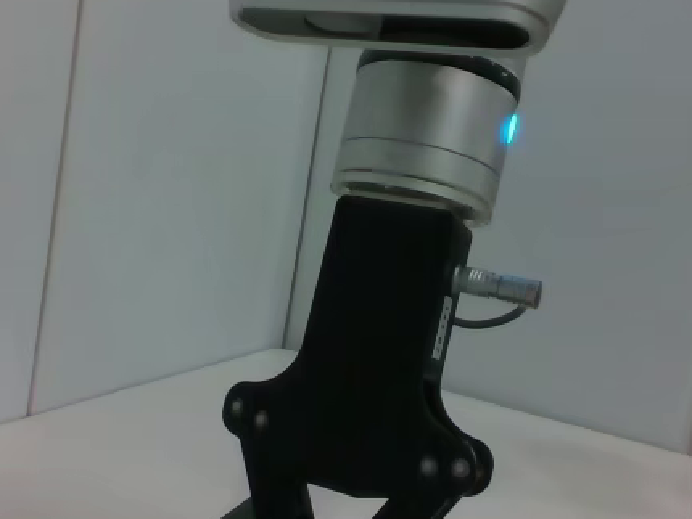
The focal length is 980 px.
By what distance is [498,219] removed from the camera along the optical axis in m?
0.926

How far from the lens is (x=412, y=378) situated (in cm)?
28.7

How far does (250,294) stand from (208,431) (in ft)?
0.798

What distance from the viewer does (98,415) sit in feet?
2.295

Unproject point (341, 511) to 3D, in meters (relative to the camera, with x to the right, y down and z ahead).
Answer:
(-0.003, 0.155, 0.606)

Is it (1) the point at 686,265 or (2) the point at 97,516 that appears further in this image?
(1) the point at 686,265

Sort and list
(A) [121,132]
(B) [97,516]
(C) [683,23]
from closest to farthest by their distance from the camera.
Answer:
(B) [97,516], (A) [121,132], (C) [683,23]

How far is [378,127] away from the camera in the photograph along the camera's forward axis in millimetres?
286

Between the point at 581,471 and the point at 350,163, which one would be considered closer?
the point at 350,163

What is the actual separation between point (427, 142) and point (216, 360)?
648 millimetres

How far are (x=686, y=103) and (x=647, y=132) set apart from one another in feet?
0.126

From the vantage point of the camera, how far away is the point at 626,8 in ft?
2.829

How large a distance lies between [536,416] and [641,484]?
16.1 cm

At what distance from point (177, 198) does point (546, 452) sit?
0.360 meters

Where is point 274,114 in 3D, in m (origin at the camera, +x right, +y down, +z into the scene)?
(-0.066, -0.134, 0.902)

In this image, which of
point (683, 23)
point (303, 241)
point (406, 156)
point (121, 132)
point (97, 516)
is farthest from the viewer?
point (303, 241)

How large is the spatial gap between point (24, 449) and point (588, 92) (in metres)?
0.563

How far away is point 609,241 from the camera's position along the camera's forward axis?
2.924 ft

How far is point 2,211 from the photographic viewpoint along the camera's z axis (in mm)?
601

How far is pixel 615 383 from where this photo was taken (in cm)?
90.1

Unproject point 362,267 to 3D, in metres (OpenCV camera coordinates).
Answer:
(0.005, 0.002, 0.293)

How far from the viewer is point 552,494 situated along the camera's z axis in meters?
0.710

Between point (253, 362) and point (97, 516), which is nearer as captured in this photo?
point (97, 516)
